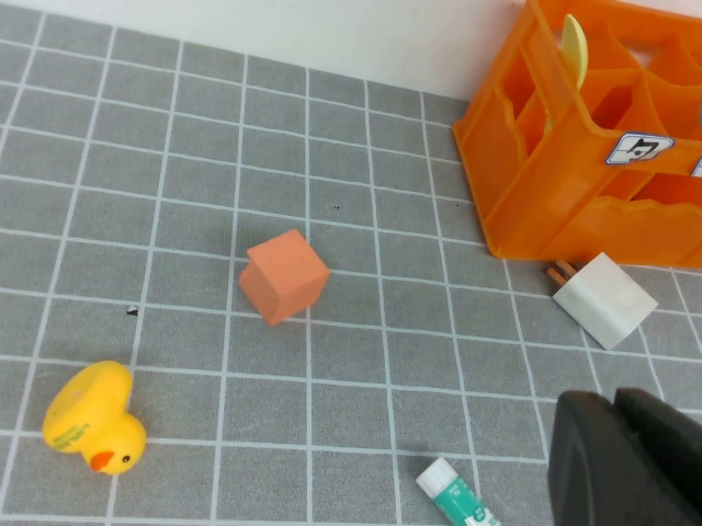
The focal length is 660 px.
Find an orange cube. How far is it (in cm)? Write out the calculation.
Location: (283, 278)
Edge pixels: (250, 298), (314, 253)
Span in pixels = sqrt((314 - 250)^2 + (298 - 253)^2) = 78 px
Real span ≈ 4.9 cm
Depth = focal length * real span / span in pixels = 660 * 4.9 / 78 = 41.5 cm
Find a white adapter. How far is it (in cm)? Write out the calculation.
Location: (600, 296)
Edge pixels: (566, 263), (634, 329)
Span in pixels = sqrt((634 - 566)^2 + (329 - 263)^2) = 95 px
Real span ≈ 6.3 cm
Depth = focal length * real span / span in pixels = 660 * 6.3 / 95 = 43.8 cm
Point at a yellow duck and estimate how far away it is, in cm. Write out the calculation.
Location: (89, 422)
Edge pixels: (60, 391), (145, 438)
Span in pixels = sqrt((145 - 60)^2 + (438 - 391)^2) = 97 px
Real span ≈ 4.7 cm
Depth = focal length * real span / span in pixels = 660 * 4.7 / 97 = 32.0 cm
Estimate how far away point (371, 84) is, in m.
0.555
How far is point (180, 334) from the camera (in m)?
0.383
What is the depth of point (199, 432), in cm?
35.5
